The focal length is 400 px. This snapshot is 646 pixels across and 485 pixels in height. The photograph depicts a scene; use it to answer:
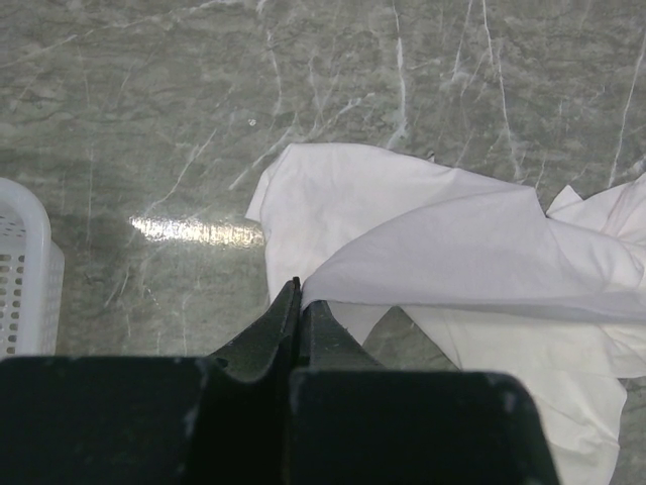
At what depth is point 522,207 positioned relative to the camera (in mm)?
377

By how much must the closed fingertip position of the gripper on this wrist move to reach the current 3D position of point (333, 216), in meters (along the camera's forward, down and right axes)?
(0.212, -0.043, 0.017)

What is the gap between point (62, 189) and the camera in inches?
13.53

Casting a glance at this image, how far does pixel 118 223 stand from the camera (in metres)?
0.35

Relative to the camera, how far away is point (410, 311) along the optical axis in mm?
369

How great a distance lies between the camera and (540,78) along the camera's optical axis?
0.41m

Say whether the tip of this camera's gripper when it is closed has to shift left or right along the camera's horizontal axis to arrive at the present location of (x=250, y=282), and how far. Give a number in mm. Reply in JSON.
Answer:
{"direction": "left", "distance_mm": 58}

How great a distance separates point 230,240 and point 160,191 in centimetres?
7.6

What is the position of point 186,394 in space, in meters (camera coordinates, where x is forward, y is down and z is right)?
(0.033, 0.013, -0.011)

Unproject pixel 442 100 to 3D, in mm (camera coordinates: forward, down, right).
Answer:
(396, -146, 122)

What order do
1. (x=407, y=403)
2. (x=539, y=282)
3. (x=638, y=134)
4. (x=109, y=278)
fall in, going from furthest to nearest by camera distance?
(x=638, y=134) → (x=539, y=282) → (x=109, y=278) → (x=407, y=403)

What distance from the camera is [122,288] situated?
0.34 m

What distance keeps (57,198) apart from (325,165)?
0.24 m

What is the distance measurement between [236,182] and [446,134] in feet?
0.70

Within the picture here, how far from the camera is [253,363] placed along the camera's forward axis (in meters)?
0.08

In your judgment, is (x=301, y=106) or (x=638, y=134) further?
(x=638, y=134)

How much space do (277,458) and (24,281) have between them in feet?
0.81

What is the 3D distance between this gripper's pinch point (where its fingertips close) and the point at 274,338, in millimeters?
59

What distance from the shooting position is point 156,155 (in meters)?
0.36

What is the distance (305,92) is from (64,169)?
0.750 feet

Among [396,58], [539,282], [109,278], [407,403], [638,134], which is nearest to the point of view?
[407,403]

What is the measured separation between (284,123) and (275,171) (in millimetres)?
49

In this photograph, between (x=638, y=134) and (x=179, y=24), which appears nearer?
(x=179, y=24)

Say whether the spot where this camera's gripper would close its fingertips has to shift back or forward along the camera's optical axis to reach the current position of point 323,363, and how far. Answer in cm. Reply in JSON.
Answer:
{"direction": "back", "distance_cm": 7.4}

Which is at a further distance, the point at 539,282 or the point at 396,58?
the point at 396,58

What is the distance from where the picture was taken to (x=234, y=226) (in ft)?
1.18

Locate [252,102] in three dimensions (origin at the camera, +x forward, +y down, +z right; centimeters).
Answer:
(37.1, -13.4, -6.5)
